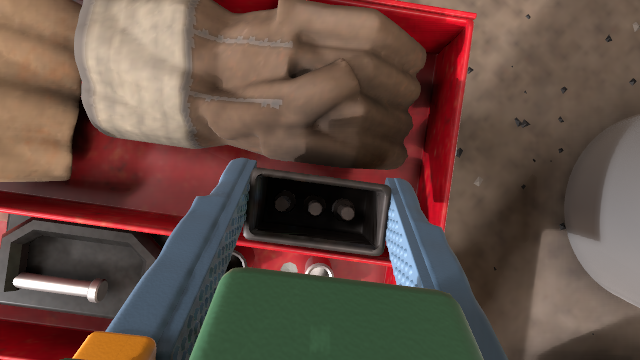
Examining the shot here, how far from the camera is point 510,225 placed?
0.412 meters

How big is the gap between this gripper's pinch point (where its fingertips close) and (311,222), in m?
0.026

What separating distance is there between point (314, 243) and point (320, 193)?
0.043 m

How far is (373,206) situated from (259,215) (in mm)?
50

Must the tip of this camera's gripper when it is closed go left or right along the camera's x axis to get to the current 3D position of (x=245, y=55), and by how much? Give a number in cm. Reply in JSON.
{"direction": "left", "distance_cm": 3.4}

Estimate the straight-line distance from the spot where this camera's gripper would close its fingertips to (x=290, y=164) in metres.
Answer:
0.074

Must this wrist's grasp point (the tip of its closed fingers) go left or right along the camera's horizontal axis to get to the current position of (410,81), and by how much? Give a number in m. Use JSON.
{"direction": "right", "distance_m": 0.046}

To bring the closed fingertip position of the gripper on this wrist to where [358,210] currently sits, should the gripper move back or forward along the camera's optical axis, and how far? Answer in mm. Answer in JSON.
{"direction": "forward", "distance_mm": 19}

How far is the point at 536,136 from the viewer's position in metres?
0.413

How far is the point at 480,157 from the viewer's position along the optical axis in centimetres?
41.1

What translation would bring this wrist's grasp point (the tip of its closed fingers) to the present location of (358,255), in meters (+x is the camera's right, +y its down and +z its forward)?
(0.020, 0.036, 0.027)

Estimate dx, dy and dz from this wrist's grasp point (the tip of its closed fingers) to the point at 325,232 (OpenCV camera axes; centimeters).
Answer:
(0.3, 2.2, 0.9)

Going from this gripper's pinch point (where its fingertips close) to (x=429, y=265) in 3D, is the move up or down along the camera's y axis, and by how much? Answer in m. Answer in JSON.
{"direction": "down", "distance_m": 0.022}

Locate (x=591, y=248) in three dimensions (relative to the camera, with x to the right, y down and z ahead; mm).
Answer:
(263, 66, 374)

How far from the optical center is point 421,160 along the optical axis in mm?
241

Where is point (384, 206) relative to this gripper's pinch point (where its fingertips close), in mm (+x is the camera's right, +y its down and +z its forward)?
(25, 8, -20)

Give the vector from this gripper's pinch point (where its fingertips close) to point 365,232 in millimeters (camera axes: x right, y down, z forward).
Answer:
(21, 22, 12)

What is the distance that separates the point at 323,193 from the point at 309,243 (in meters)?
0.044

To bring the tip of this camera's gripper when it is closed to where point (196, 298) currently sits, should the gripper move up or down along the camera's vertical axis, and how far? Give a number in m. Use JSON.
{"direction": "down", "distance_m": 0.025}

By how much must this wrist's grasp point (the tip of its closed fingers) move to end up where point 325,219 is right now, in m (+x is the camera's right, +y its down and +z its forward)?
(0.003, 0.017, 0.019)
